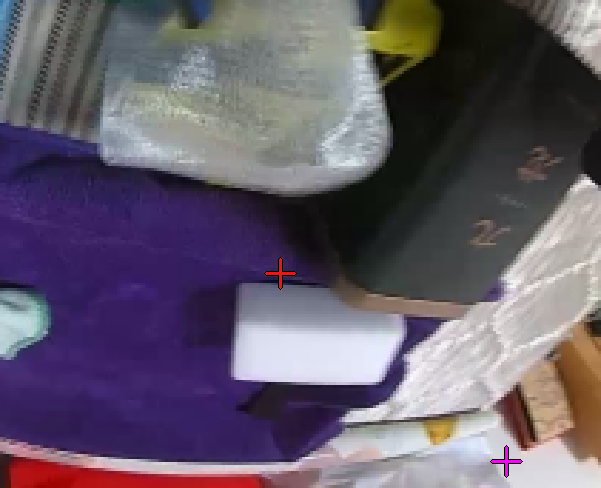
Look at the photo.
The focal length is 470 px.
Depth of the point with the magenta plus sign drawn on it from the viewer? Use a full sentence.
The range from the camera to the point with the magenta plus sign drawn on it is 0.701m.

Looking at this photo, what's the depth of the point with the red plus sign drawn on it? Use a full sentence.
The camera is separated from the point with the red plus sign drawn on it by 0.186m.

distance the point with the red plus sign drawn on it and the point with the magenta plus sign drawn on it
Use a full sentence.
The straight-line distance between the point with the red plus sign drawn on it and the point with the magenta plus sign drawn on it is 0.735m.

